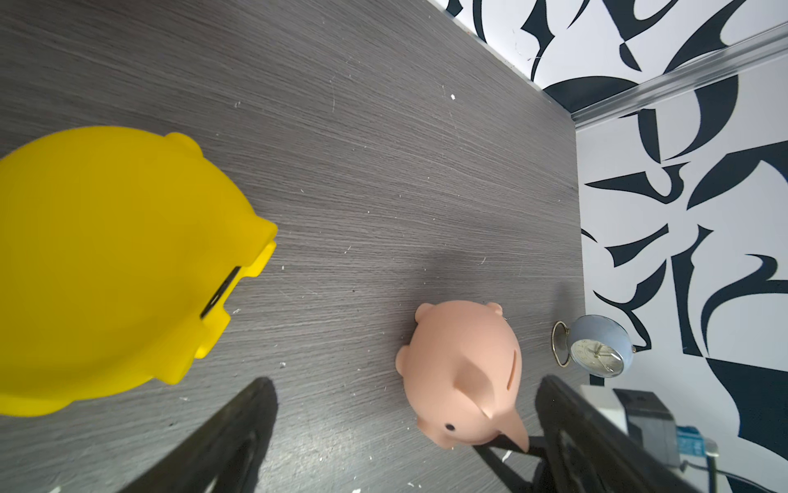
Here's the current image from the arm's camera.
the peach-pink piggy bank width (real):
9.9 cm
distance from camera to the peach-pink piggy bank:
22.0 cm
